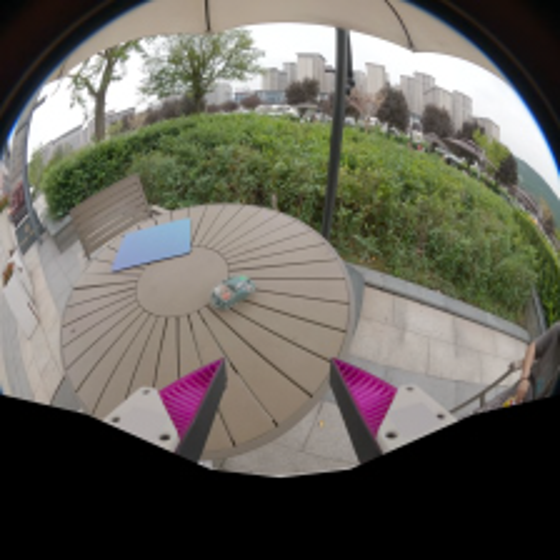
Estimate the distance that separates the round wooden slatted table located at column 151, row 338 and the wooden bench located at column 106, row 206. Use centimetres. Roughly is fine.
99 centimetres
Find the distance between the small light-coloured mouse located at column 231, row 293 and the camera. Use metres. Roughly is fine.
0.43 metres
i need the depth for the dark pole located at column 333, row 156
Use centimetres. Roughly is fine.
85 centimetres
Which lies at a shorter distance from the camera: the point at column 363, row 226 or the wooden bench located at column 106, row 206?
the wooden bench located at column 106, row 206
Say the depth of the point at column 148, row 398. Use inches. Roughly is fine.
3 inches
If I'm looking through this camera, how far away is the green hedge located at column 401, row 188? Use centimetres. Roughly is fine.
142 centimetres
